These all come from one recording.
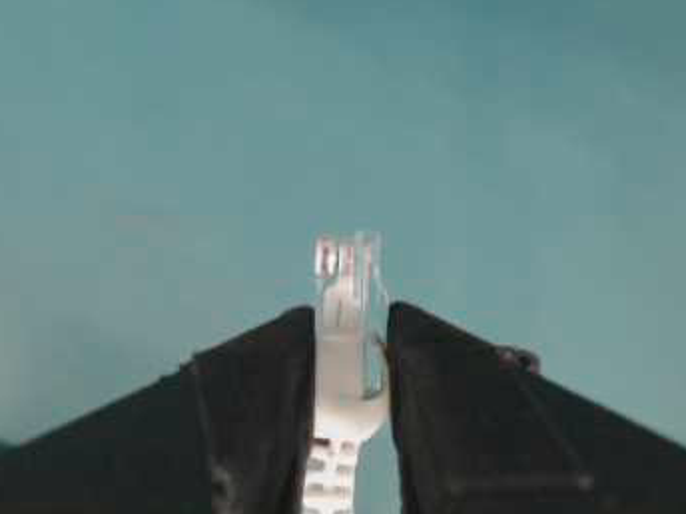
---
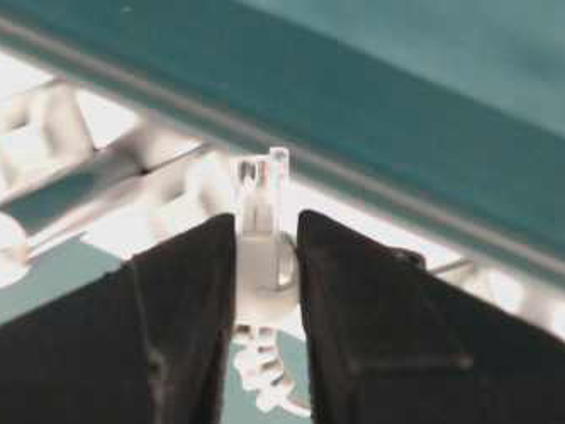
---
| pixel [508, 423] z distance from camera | 81 millimeters |
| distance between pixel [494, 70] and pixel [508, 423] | 146 millimeters |
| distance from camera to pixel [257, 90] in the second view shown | 229 millimeters |
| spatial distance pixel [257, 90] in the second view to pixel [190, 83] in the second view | 14 millimeters |
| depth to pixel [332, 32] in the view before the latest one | 222 millimeters |
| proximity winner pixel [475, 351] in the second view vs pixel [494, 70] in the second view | pixel [475, 351] in the second view |
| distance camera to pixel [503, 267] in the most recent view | 194 millimeters |
